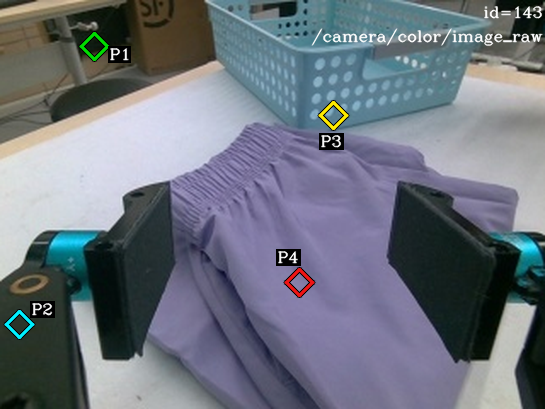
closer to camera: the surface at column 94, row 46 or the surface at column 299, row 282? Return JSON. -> {"answer": "surface at column 299, row 282"}
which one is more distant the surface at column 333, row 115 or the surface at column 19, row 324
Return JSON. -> {"answer": "surface at column 333, row 115"}
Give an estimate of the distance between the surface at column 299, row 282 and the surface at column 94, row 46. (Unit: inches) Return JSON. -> {"answer_in": 99.0}
